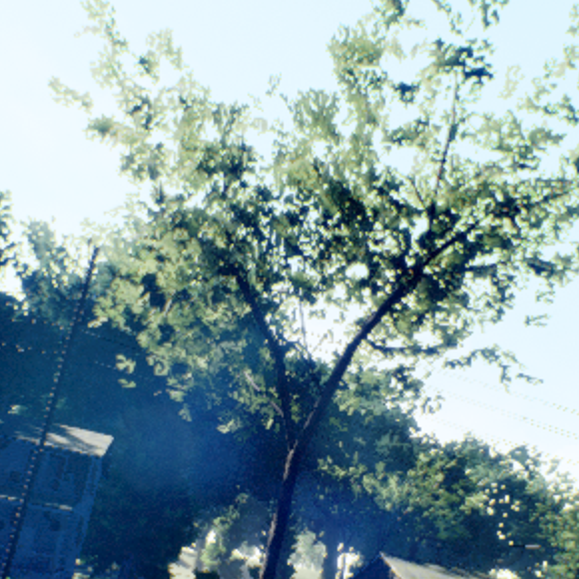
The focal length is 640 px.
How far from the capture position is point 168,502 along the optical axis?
5454cm

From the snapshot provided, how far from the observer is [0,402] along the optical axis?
2512 inches

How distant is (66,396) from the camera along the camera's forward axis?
6613 centimetres

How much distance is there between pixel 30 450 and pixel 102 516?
19444 millimetres

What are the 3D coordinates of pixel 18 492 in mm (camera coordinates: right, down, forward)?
(-15227, 11536, 34139)

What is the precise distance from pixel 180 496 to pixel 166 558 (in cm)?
649

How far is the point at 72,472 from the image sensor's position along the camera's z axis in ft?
121

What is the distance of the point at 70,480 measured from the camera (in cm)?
3654

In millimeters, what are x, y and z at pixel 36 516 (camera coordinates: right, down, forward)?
(-14821, 13399, 35293)

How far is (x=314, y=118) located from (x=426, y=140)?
11.8ft

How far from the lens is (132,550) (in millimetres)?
50260

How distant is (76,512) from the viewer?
34918 millimetres

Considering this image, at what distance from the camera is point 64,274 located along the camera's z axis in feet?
227

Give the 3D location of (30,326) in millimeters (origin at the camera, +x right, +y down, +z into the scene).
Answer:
(-24980, 4189, 62084)

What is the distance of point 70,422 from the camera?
7065cm
